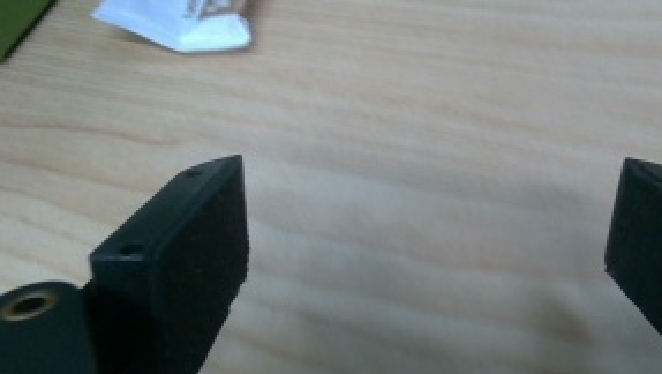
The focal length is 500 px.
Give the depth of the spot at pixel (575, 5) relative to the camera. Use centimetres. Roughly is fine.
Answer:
16 centimeters
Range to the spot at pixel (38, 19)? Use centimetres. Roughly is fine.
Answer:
18 centimeters
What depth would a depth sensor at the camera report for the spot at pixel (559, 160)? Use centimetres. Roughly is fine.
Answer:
13 centimeters
